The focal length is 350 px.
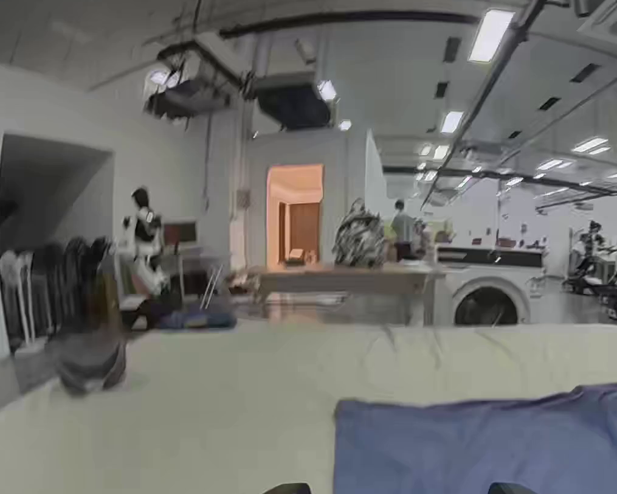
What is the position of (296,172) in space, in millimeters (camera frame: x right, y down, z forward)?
(-279, -1500, 7006)

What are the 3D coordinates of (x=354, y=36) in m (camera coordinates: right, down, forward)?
(0.674, -4.466, 6.554)

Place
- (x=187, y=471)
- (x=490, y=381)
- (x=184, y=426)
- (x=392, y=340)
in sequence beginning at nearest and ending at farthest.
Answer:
(x=187, y=471) < (x=184, y=426) < (x=490, y=381) < (x=392, y=340)

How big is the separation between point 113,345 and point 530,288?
11.816 ft

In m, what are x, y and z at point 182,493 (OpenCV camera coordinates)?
(-0.177, 0.285, 0.341)

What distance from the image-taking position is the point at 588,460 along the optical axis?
30.1 cm

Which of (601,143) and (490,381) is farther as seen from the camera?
(601,143)

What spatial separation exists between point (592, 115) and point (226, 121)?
7.830m

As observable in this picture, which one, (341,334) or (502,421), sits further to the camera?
(341,334)

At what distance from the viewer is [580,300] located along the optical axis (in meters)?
4.632

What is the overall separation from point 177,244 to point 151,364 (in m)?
5.154

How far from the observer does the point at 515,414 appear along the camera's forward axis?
1.514ft

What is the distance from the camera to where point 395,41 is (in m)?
6.609

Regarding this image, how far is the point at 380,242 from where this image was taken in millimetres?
1664

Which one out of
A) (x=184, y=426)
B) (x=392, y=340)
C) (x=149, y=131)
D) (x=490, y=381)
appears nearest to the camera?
(x=184, y=426)

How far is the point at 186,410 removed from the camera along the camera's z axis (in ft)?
1.836

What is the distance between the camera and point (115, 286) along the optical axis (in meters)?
4.639

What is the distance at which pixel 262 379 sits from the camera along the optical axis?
69.6cm

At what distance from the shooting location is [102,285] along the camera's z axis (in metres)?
4.390

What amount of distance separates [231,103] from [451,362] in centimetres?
664.6

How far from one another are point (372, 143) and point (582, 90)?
5550 millimetres

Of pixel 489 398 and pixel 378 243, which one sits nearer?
pixel 489 398

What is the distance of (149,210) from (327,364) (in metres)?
3.654
